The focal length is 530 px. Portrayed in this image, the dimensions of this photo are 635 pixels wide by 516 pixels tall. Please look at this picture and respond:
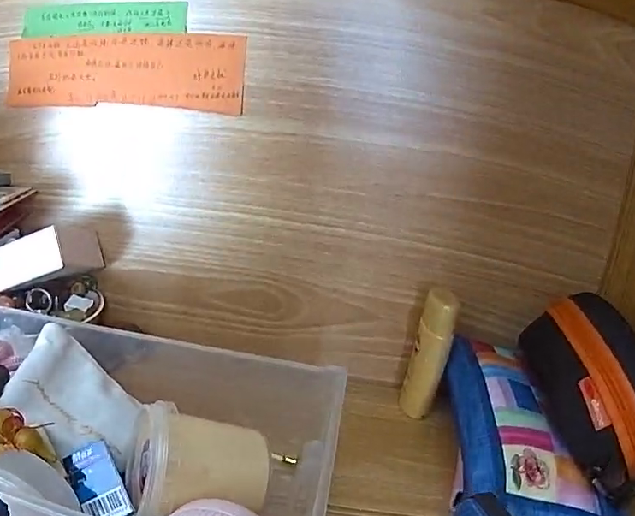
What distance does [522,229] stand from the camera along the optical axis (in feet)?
1.35

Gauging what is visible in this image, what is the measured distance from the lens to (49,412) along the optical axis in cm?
26.3

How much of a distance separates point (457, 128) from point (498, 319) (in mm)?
162

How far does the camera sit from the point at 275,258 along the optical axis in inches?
16.97

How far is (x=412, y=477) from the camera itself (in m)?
0.34

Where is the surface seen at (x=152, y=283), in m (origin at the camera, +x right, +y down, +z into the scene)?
(-0.141, 0.020, 0.441)

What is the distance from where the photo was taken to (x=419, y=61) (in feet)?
1.24

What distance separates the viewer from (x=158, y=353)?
0.32m

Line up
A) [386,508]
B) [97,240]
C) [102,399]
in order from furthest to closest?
[97,240] → [386,508] → [102,399]

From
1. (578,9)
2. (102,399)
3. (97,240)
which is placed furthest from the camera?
(97,240)

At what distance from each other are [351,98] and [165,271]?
20.9cm

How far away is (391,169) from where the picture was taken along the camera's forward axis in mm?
406

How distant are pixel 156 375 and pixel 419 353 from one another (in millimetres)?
199

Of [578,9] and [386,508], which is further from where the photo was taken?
[578,9]

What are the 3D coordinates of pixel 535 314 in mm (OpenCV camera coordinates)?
(190, 42, 430)

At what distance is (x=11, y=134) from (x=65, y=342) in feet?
0.74

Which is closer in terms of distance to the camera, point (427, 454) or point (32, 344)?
point (32, 344)

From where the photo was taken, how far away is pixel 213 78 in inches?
15.30

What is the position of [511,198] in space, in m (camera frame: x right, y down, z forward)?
(0.156, -0.052, 0.404)

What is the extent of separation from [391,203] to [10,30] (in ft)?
1.16

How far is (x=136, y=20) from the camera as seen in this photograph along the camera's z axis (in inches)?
14.66
